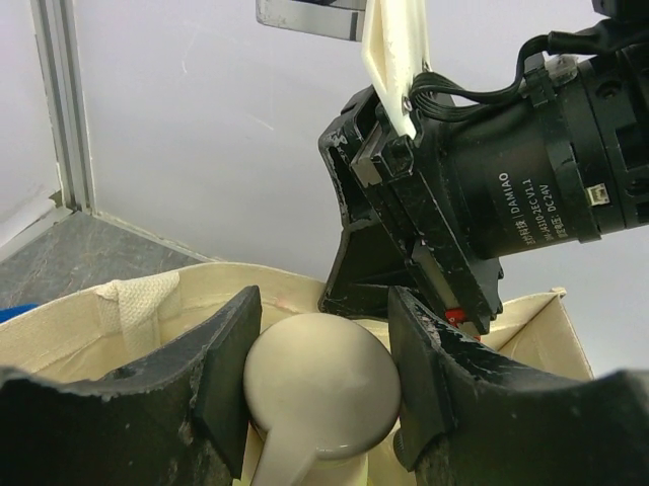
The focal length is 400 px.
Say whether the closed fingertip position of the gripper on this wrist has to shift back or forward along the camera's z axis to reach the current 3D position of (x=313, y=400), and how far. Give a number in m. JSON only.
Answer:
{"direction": "back", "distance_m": 0.047}

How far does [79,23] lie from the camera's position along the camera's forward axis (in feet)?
1.557

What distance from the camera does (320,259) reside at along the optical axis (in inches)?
23.85

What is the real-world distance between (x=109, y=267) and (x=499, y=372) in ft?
1.876

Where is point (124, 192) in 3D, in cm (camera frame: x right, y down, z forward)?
(-32.3, -7.7, 61.5)

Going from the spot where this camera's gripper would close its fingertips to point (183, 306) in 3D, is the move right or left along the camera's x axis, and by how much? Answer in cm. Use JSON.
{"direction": "left", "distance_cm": 6.6}

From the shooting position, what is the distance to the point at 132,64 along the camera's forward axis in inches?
19.32

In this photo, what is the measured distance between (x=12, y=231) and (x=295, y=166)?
1.289 feet

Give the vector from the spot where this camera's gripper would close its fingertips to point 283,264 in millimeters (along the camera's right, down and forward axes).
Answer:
(-72, 16, 479)

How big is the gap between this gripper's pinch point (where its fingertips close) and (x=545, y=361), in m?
0.192

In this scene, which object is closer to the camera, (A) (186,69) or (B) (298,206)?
(A) (186,69)

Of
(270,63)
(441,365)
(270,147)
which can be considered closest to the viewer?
(441,365)

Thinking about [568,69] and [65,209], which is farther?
[65,209]

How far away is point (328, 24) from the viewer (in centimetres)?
12.0

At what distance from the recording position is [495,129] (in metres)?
0.127

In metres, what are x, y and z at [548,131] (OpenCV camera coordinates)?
(0.064, -0.033, 0.116)

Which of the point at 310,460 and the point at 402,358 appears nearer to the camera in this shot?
the point at 310,460

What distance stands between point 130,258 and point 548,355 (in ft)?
1.725

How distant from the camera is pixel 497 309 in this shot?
0.154m

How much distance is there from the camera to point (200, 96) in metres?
0.496

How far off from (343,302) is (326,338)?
9.4 centimetres

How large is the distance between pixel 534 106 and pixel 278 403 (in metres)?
0.114

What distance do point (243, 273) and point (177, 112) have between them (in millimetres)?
397

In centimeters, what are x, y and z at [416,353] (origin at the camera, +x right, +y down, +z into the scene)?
(2.2, 2.9, 10.1)

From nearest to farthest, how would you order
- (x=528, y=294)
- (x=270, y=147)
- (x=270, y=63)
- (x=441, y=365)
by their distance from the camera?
(x=441, y=365) → (x=270, y=63) → (x=270, y=147) → (x=528, y=294)

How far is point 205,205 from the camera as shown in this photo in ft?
1.945

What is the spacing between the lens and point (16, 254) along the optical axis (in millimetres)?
509
